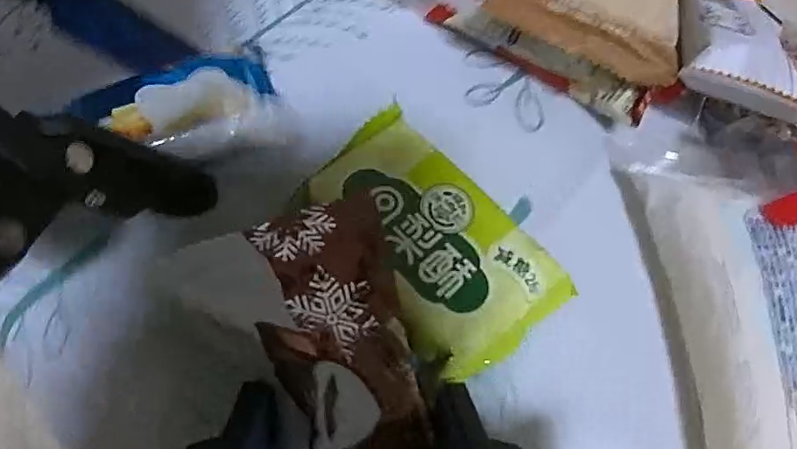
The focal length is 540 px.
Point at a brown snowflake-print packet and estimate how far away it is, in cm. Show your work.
Pixel: (343, 364)
Endpoints: (282, 384), (411, 354)
Apparent span = sqrt((411 - 282)**2 + (384 - 354)**2) = 132 px
True span ~ 2.8 cm
Depth = focal length * true span / apparent span = 540 * 2.8 / 132 = 11.5 cm
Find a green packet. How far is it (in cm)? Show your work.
Pixel: (475, 281)
Endpoints: (335, 157), (519, 341)
Apparent span = sqrt((519 - 335)**2 + (341 - 157)**2) = 260 px
True span ~ 6.5 cm
Depth = focal length * true span / apparent span = 540 * 6.5 / 260 = 13.5 cm
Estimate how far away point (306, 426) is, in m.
0.110
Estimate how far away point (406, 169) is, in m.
0.134
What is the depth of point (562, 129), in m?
0.165
